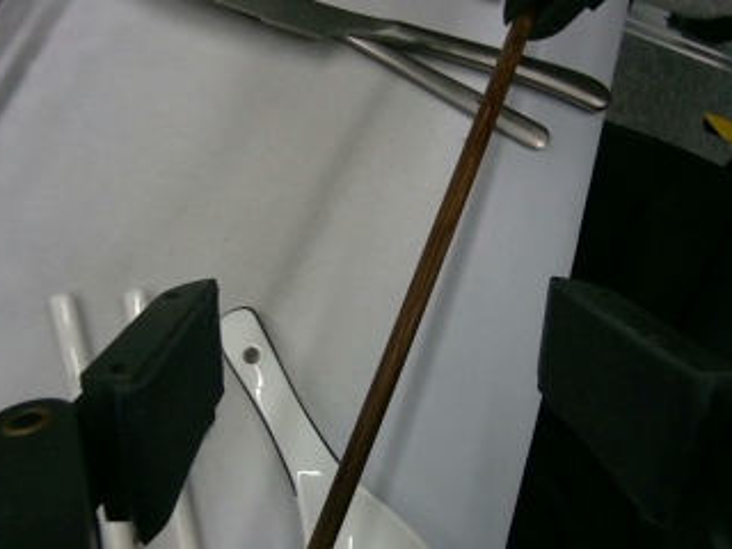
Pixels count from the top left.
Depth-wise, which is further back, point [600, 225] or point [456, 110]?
Point [600, 225].
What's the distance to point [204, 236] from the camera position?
19.0cm.
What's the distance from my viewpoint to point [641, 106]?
105.3cm.
